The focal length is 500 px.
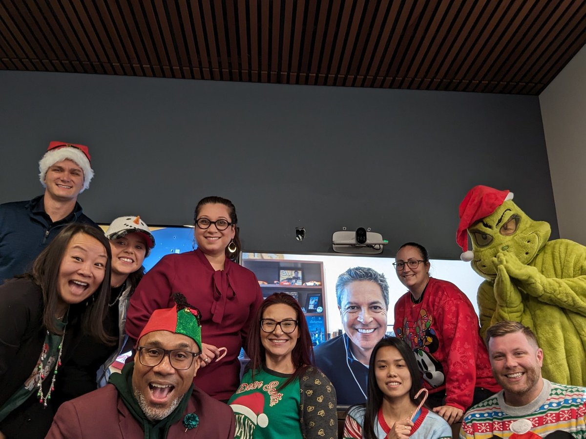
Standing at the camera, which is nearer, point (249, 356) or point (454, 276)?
point (249, 356)

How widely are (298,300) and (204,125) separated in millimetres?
1497

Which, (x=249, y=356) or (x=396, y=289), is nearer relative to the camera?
(x=249, y=356)

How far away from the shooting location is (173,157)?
360cm

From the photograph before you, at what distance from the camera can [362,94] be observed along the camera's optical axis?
389 centimetres

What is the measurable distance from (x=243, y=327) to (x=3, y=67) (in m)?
2.84

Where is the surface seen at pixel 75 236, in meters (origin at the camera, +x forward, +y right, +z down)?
(1.89, -0.82, 0.06)

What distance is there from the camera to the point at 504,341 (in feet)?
6.75

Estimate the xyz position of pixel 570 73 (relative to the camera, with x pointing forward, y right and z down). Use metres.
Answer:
(3.58, 1.98, -1.04)

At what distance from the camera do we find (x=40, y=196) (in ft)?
8.48

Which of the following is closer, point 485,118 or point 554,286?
point 554,286

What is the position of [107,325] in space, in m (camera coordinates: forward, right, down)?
(2.12, -0.79, 0.45)

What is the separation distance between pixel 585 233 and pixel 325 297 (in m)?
1.82

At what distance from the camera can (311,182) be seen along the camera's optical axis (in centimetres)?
362

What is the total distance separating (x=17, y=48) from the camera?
347 centimetres

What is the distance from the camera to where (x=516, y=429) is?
6.35ft

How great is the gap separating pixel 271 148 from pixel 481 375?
6.85 ft

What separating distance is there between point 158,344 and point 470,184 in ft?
9.15

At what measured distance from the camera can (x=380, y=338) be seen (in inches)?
120

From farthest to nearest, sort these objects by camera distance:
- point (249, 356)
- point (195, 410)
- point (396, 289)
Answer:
point (396, 289), point (249, 356), point (195, 410)

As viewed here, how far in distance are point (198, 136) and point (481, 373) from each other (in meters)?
2.44

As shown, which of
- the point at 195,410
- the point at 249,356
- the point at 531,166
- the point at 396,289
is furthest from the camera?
the point at 531,166

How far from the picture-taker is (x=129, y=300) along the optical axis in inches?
89.1
